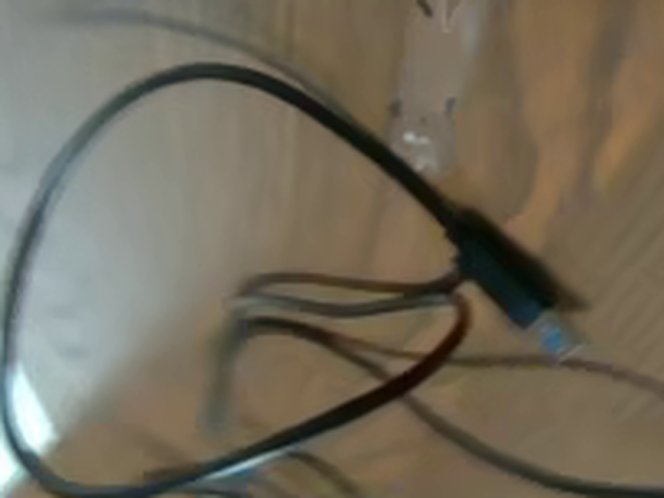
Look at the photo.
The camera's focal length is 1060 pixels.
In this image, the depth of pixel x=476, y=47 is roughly 21.7cm.
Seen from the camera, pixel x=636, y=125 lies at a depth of 20.2cm.
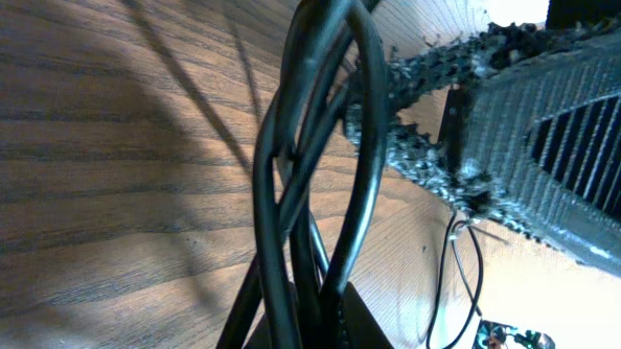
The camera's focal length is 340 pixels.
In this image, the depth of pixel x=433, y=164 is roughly 8.4cm.
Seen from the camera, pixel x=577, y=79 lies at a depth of 6.1cm.
